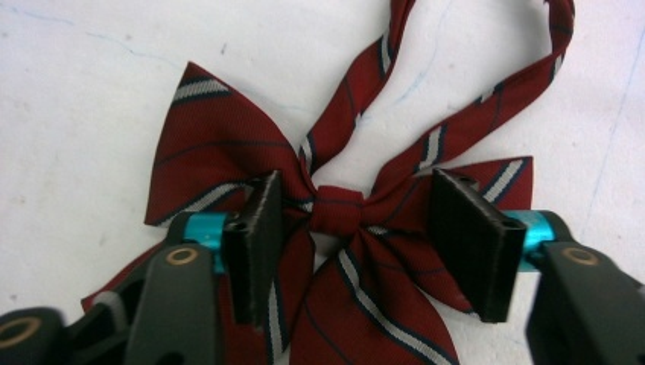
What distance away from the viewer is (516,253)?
0.065 meters

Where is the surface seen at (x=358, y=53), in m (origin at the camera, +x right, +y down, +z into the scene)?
(0.014, -0.049, 0.126)

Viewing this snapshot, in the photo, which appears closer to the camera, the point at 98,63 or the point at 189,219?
the point at 189,219

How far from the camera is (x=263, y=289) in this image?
0.246ft

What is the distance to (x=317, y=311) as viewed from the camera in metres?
0.093

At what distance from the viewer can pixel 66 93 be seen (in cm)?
12.7

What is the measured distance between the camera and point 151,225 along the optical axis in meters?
0.121

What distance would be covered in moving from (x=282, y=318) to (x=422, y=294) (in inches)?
1.62

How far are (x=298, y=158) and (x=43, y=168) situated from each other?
10.3 centimetres

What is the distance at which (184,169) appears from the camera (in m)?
0.095

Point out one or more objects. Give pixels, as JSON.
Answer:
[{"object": "striped bow tie", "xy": [335, 207]}]

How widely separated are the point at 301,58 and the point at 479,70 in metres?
0.068

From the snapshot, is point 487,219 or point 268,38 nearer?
point 487,219

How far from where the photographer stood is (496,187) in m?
0.090

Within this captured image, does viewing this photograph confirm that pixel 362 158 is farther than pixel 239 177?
Yes

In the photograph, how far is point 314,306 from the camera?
93 mm

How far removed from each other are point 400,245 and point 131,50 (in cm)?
12.4

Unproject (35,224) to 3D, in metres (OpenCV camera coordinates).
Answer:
(-0.107, 0.016, 0.123)
